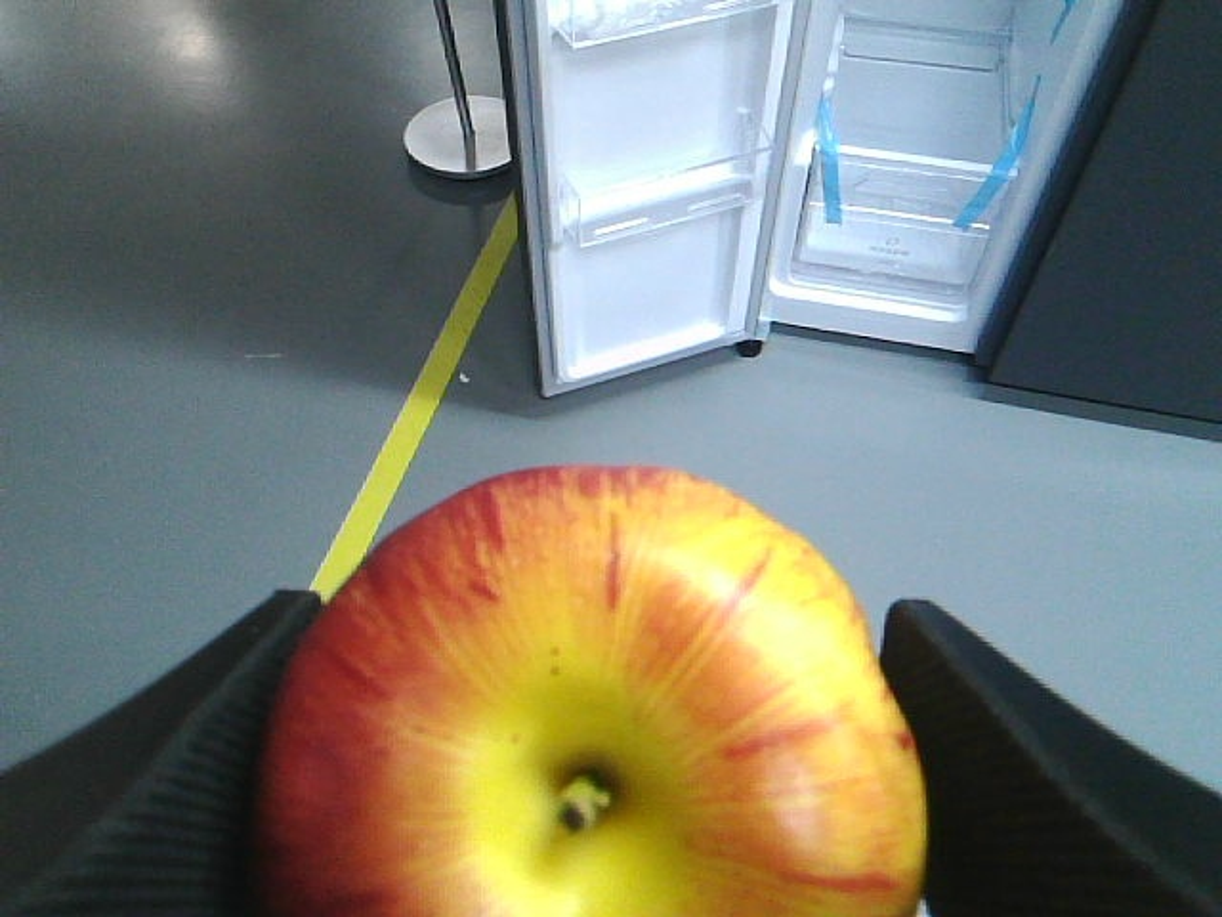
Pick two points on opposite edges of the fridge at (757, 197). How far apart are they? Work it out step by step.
Actual size: about 74.4 cm
Edge pixels: (520, 197), (1053, 197)
Apparent size = 1053 - 520 = 533 px
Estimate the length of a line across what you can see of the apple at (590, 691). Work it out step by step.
Actual size: about 6.2 cm
Edge pixels: (279, 691), (888, 691)
Apparent size = 888 - 279 = 609 px
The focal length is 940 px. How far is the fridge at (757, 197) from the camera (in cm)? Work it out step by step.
Depth = focal length * actual size / apparent size = 940 * 74.4 / 533 = 131.2 cm
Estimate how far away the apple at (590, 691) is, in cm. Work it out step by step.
Depth = focal length * actual size / apparent size = 940 * 6.2 / 609 = 9.6 cm
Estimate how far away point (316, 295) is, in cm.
175.1
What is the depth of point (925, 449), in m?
1.495
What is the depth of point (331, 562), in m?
1.387
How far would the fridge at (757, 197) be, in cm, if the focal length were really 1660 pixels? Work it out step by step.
Depth = focal length * actual size / apparent size = 1660 * 74.4 / 533 = 231.7 cm
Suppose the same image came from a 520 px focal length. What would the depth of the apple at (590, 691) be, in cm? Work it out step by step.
Depth = focal length * actual size / apparent size = 520 * 6.2 / 609 = 5.3 cm
